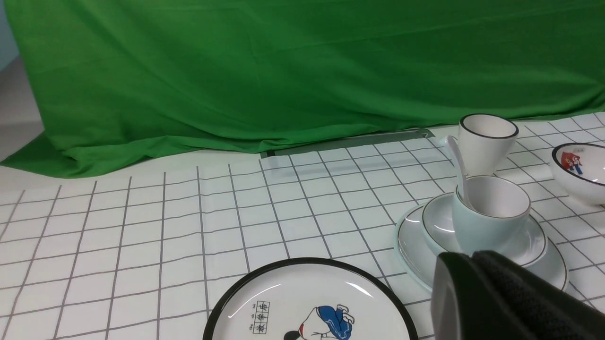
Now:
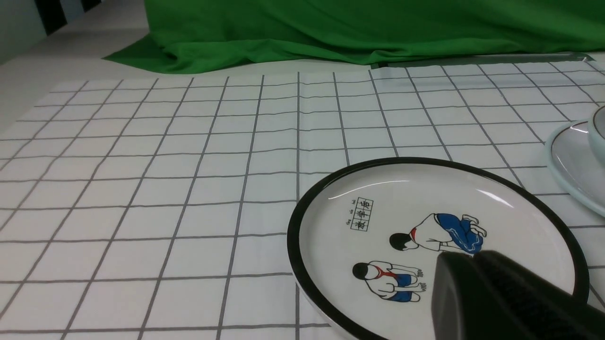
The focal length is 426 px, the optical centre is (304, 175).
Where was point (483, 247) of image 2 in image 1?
[352, 334]
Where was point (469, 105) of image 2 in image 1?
[340, 191]
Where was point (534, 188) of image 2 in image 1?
[387, 269]
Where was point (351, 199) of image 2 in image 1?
[252, 304]
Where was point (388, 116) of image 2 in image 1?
[278, 209]
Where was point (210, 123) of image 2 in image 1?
[119, 234]
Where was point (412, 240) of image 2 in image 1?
[300, 335]
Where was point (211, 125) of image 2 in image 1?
[120, 237]
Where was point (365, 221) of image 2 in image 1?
[264, 323]
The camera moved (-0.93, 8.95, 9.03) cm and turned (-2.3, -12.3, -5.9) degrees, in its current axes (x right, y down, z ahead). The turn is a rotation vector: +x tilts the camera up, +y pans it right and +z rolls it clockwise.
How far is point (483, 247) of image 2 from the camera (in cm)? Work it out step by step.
In image 1: (352, 334)
Lens distortion: small
With the camera's turn undone = (352, 334) rotated by (2.3, 12.3, 5.9) degrees = (430, 330)
Parallax in y = 330 − 247 = 83 px
Pixels from centre = 330 − 175 = 155 px
Depth = (focal length × move down − pixels from centre × move ahead) / parallax = (426 × 8.95 − 155 × 9.03) / 83 = (3812.7 − 1399.65) / 83 = 2413.05 / 83 = 29.1 cm
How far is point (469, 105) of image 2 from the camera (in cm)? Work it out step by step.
In image 1: (340, 191)
Lens distortion: small
With the camera's turn undone = (340, 191) rotated by (2.3, 12.3, 5.9) degrees = (434, 183)
Parallax in y = 183 − 105 = 78 px
Pixels from centre = 183 − 175 = 8 px
Depth = (focal length × move down − pixels from centre × move ahead) / parallax = (426 × 8.95 − 8 × 9.03) / 78 = (3812.7 − 72.24) / 78 = 3740.46 / 78 = 48.0 cm
